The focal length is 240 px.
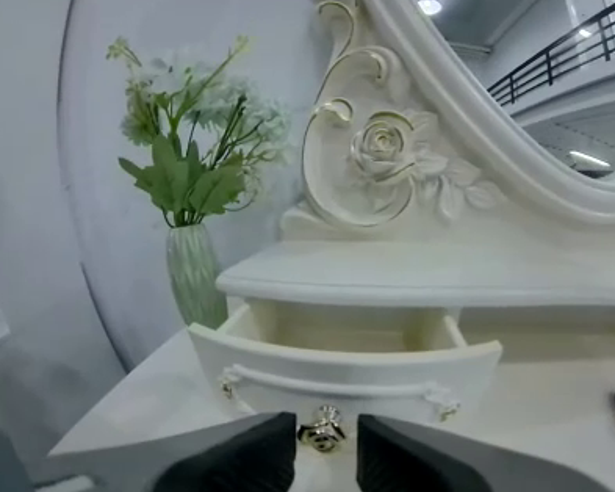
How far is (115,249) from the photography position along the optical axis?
0.479 meters

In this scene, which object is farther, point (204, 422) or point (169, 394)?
point (169, 394)

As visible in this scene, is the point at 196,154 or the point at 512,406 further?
the point at 196,154

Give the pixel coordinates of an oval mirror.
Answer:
[531, 38]

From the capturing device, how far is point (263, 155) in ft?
0.783

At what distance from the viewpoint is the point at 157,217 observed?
0.415m

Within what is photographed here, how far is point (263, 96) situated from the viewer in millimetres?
185

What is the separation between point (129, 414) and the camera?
5.78 inches

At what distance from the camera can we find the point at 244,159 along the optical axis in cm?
23.2

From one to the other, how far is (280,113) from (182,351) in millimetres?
258

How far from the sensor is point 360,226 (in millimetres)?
258

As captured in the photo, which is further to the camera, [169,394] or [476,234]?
[476,234]

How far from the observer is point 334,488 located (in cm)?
8.9

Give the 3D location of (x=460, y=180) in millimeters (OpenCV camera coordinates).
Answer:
(159, -75, 224)

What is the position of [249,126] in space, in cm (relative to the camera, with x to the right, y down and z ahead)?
(-5.0, -10.3, 19.9)

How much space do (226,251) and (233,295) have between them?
214mm

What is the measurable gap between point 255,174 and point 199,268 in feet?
0.366

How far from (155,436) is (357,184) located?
29.6cm
